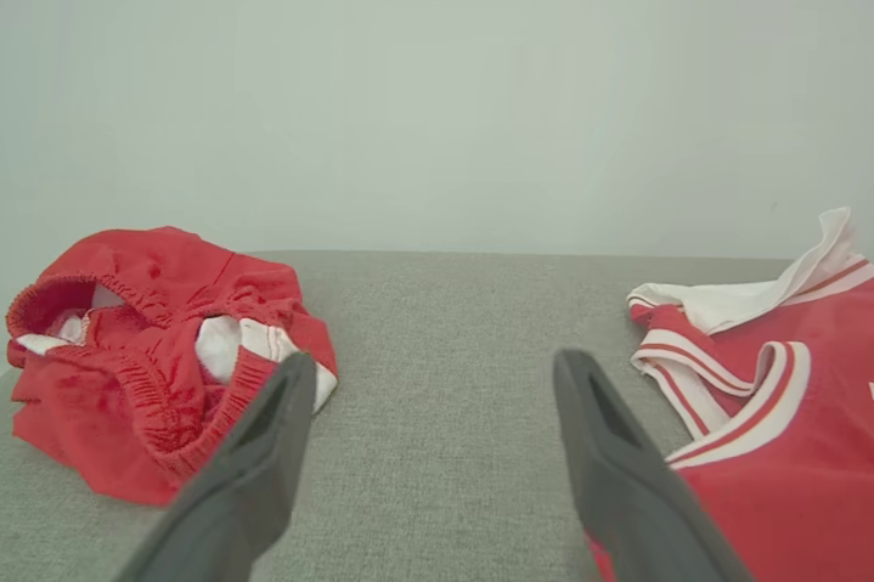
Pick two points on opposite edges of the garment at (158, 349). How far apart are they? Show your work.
Physical size ≈ 17.1 cm
Endpoints: (18, 436), (291, 269)
Size in the image = √((291 - 18)² + (436 - 269)²) = 320 px
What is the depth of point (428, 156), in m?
0.612
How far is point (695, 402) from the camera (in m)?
0.282
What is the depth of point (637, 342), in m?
0.336
